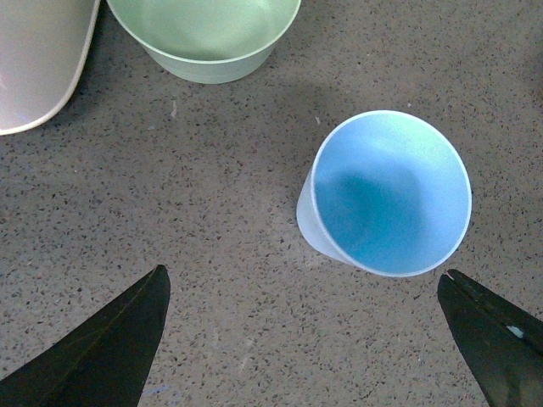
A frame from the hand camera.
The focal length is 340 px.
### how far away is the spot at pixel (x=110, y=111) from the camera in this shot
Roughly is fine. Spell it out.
twenty-two centimetres

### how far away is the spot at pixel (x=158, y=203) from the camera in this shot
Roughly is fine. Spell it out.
twenty-two centimetres

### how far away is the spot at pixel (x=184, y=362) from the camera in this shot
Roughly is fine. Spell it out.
twenty centimetres

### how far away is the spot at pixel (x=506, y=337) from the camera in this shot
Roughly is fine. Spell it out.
eight centimetres

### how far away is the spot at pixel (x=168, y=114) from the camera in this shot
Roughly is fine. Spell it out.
twenty-three centimetres

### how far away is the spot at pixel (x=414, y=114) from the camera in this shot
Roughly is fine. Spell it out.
twenty-six centimetres

